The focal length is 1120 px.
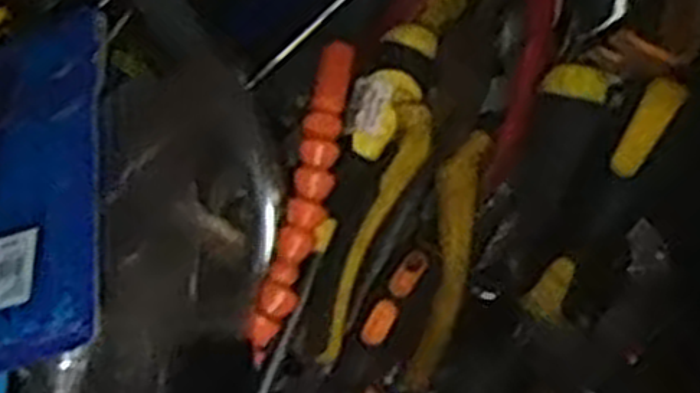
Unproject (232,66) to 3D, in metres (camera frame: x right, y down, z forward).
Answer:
(-0.054, -0.060, 0.520)

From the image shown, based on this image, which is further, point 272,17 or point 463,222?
point 272,17

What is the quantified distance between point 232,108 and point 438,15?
104mm

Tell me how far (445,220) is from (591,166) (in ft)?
0.232

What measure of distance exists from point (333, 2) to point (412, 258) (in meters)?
0.140

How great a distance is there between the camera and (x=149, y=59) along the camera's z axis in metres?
0.523

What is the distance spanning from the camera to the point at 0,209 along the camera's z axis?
49.6 cm

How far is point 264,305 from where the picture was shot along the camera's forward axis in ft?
1.441

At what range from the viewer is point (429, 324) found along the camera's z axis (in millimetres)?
449

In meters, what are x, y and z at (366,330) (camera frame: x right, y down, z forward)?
(0.006, 0.051, 0.428)

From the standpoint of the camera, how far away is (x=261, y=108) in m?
0.515

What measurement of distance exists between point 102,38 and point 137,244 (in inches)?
3.96

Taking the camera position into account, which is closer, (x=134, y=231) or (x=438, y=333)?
(x=438, y=333)

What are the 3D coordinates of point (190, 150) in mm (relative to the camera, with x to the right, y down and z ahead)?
(-72, -21, 511)

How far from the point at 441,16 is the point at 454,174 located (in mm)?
84

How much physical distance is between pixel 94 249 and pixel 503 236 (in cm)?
17.3

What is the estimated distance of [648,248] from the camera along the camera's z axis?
0.454 metres

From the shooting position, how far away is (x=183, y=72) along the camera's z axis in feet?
1.703

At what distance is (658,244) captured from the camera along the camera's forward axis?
0.455 meters

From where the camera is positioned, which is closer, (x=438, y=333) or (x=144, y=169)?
(x=438, y=333)

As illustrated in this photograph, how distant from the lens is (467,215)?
1.504ft
